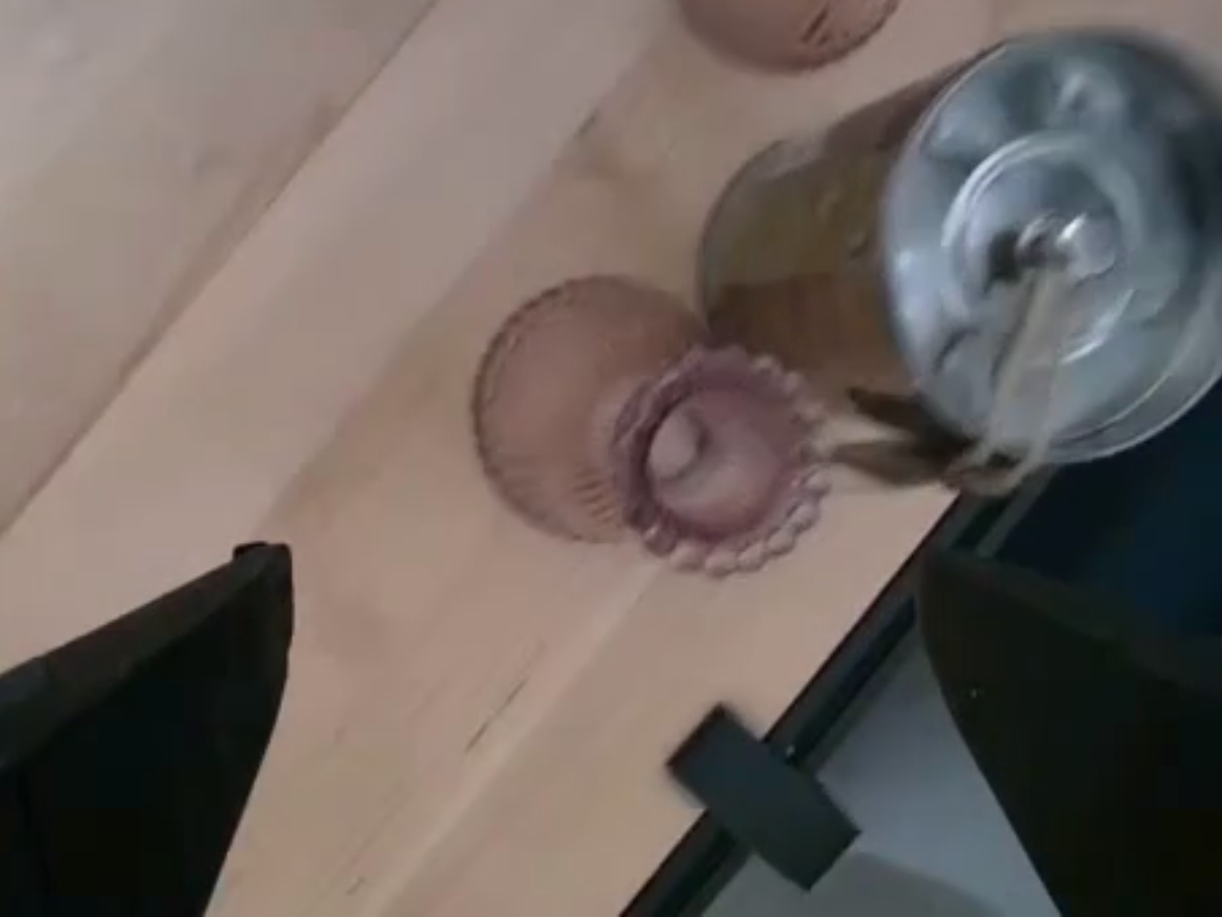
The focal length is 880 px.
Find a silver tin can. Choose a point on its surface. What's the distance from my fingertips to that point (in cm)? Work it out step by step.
Where the fingertips would meet: pixel (618, 592), depth ~ 11.0 cm
Silver tin can: pixel (990, 252), depth ~ 15.2 cm
Ahead = object depth - fingertip depth = 15.2 - 11.0 = 4.2 cm
Right of the fingertips ~ 6.9 cm
Down from the fingertips ~ -5.1 cm
Distance = sqrt(ahead**2 + right**2 + down**2) = sqrt(4.2**2 + 6.9**2 + (-5.1)**2) = 9.6 cm
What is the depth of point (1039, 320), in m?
0.154
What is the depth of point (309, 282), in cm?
21.7
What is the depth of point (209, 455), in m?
0.218
